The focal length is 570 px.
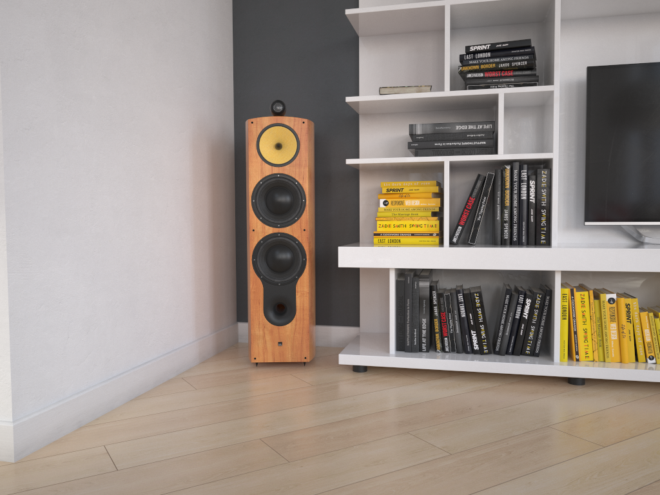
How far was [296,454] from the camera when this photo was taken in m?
1.47

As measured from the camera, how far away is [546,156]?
2155 mm

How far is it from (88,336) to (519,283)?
5.68ft

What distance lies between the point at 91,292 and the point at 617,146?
2.00m

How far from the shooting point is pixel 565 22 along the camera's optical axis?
239 centimetres

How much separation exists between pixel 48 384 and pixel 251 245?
941 mm

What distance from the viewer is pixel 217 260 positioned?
8.58 ft

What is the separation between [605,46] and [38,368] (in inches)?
94.0

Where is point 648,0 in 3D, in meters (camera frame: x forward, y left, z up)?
(2.18, -1.21, 0.94)

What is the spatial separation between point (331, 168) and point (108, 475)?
66.8 inches

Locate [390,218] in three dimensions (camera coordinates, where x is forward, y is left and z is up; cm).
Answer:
(239, -25, 12)

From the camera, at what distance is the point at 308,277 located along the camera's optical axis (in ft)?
7.58

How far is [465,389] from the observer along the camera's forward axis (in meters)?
2.03

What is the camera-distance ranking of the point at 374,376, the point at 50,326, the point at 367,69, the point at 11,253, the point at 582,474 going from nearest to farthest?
1. the point at 582,474
2. the point at 11,253
3. the point at 50,326
4. the point at 374,376
5. the point at 367,69

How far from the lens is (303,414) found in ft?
5.82

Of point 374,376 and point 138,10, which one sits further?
point 374,376

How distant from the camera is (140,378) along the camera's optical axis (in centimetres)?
198

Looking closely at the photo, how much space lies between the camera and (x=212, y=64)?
8.37 feet

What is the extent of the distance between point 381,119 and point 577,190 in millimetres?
898

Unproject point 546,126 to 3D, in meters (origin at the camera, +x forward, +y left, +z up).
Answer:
(2.32, -0.88, 0.49)

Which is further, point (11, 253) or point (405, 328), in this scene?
point (405, 328)

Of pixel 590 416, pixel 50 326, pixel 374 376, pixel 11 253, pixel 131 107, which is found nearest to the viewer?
pixel 11 253

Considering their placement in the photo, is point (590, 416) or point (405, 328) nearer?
point (590, 416)
